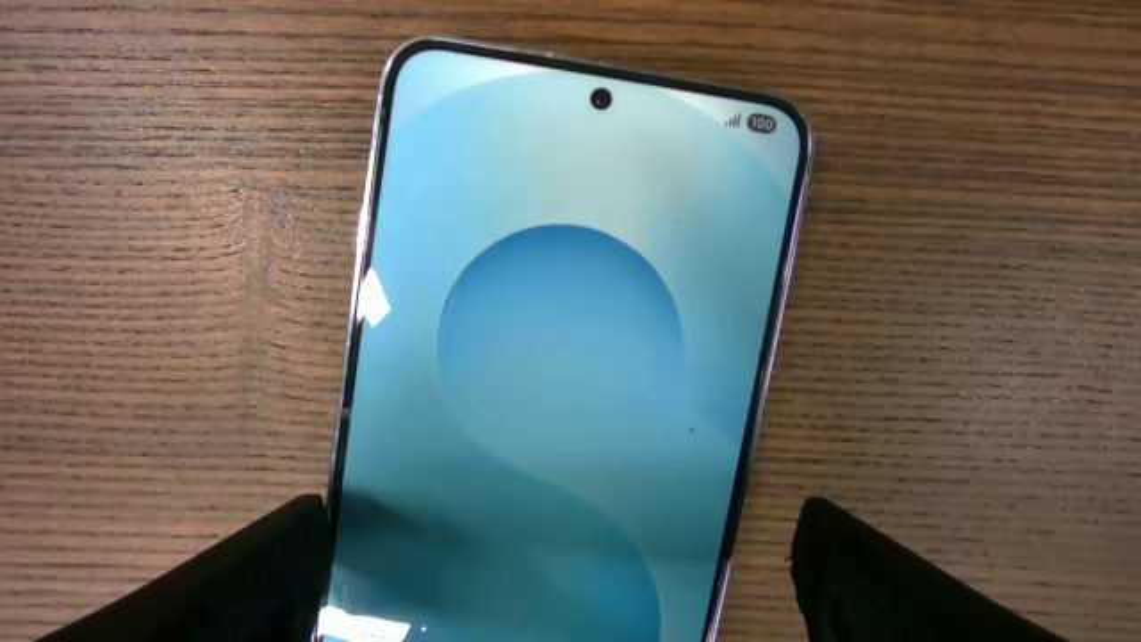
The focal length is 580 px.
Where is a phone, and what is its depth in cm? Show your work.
Location: (583, 193)
Opposite edges: (350, 332), (762, 396)
Size in the image = sqrt((762 - 350)^2 + (396 - 332)^2) = 417 px
Physical size: about 7.1 cm
Distance = focal length * physical size / size in the image = 580 * 7.1 / 417 = 9.9 cm
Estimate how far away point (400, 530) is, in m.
0.10
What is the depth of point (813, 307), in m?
0.10
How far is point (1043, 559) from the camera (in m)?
0.11
